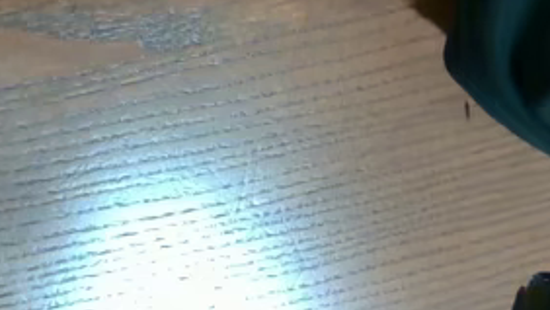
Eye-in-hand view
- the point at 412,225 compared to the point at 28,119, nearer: point at 28,119
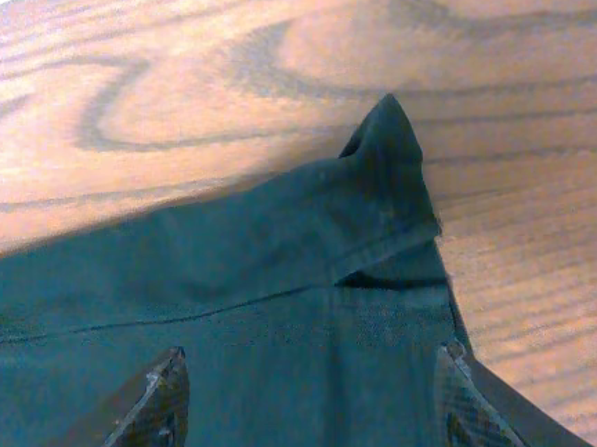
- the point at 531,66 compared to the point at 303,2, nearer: point at 531,66
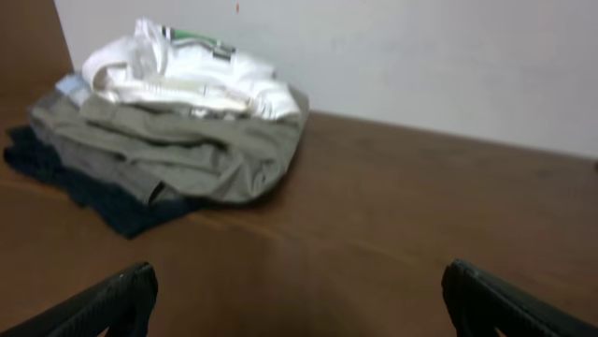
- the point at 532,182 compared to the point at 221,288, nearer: point at 221,288
